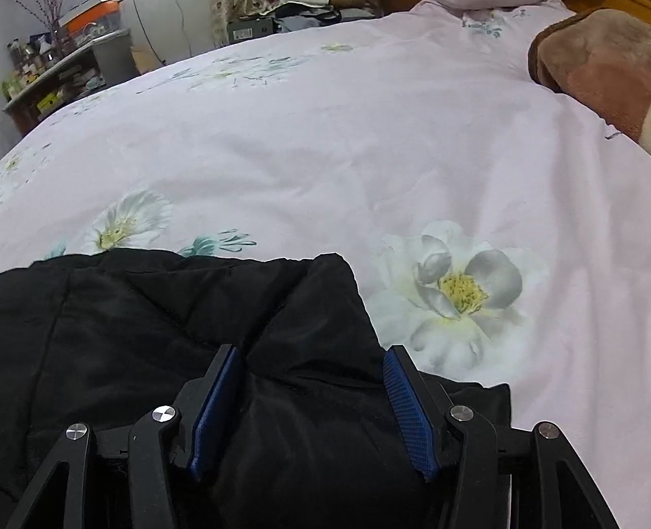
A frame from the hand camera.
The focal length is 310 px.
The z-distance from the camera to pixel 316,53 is 503 millimeters.
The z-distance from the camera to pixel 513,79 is 372 millimeters.
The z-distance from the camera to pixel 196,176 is 261 millimeters.
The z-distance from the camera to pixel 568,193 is 189 millimeters.
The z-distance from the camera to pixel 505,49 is 504 millimeters.
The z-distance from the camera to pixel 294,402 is 109 millimeters.
